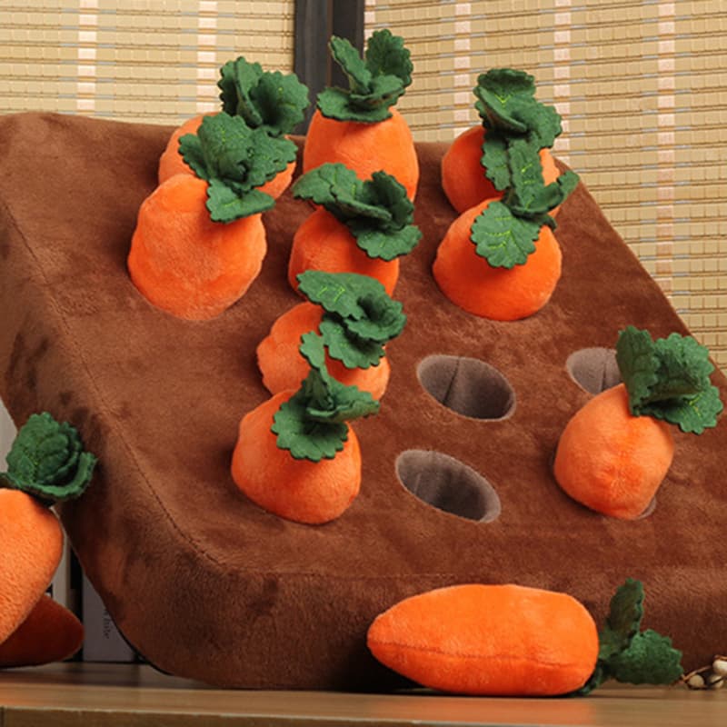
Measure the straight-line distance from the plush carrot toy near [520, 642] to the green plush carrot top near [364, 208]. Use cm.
It comes to 26.6 cm.

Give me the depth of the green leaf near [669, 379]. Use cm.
About 99.8 cm from the camera.

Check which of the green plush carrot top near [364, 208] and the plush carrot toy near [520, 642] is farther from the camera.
The green plush carrot top, by depth.

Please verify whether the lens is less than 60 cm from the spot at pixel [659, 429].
no

